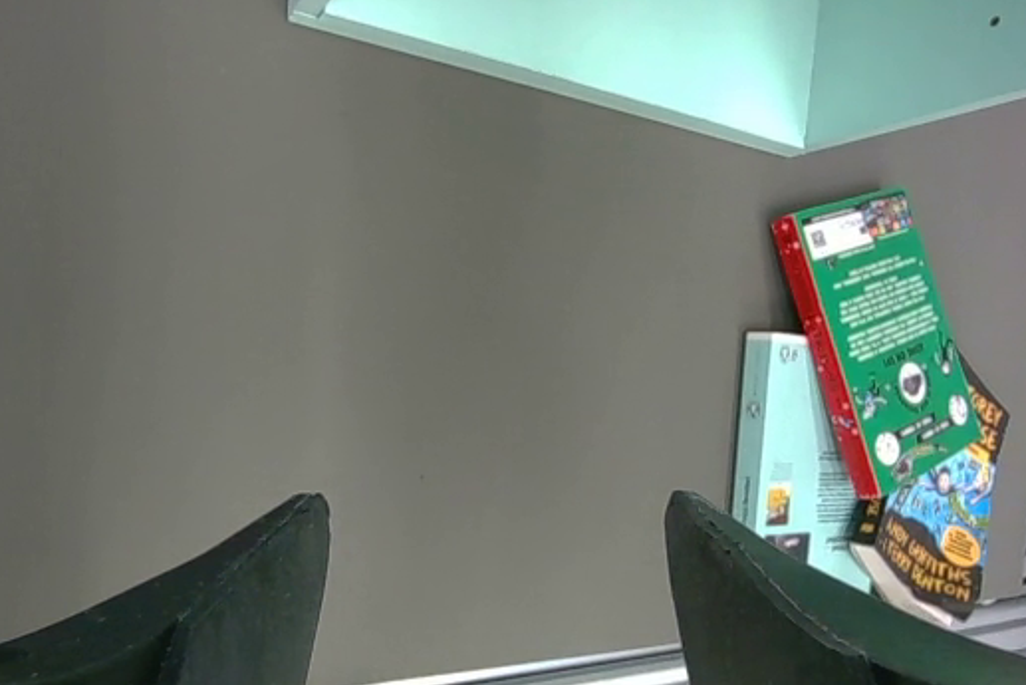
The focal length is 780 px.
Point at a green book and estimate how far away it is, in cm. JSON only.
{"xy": [852, 253], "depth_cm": 52.8}
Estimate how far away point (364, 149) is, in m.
0.388
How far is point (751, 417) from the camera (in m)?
0.519
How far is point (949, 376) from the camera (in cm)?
56.4
